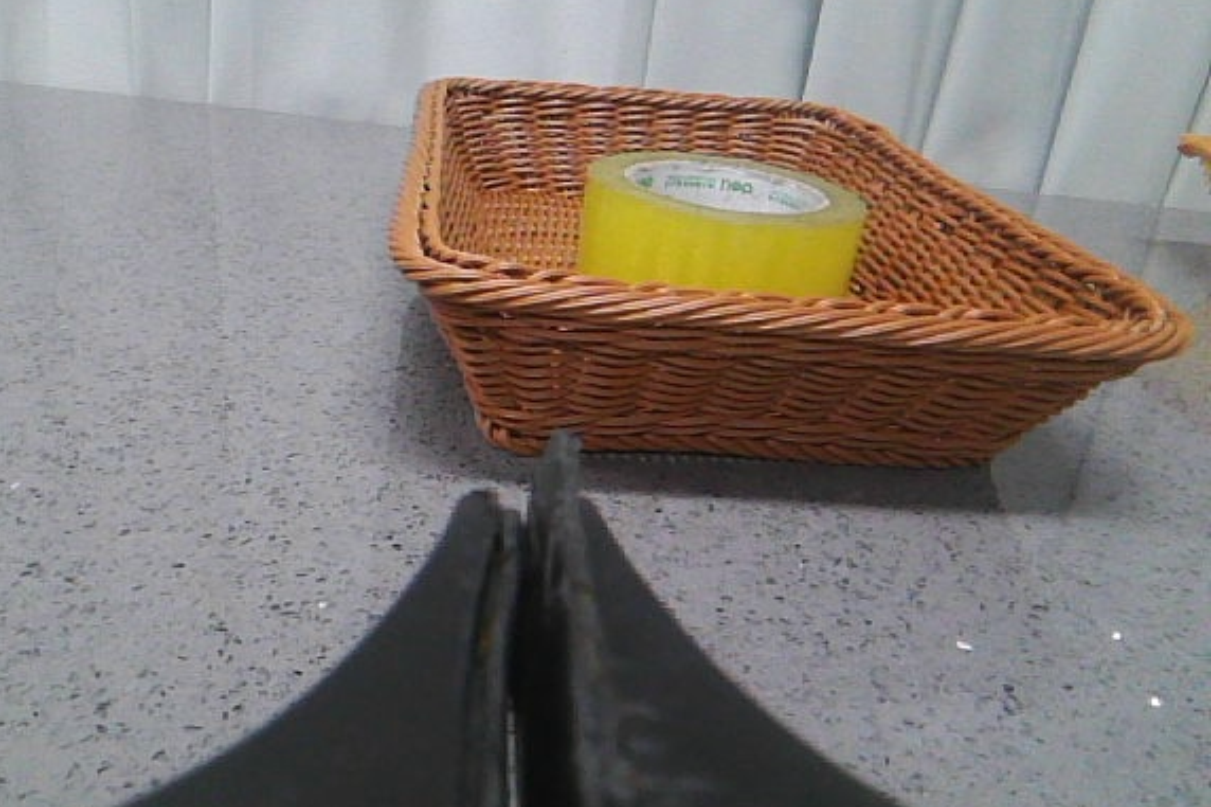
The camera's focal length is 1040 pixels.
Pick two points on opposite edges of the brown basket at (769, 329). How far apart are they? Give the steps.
Physical span: about 23.7 cm
Edge pixels: (395, 260), (1166, 302)
Span in pixels = sqrt((1166 - 395)^2 + (302 - 260)^2) = 772 px
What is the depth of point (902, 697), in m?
0.242
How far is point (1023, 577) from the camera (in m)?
0.294
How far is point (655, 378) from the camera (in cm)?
30.2
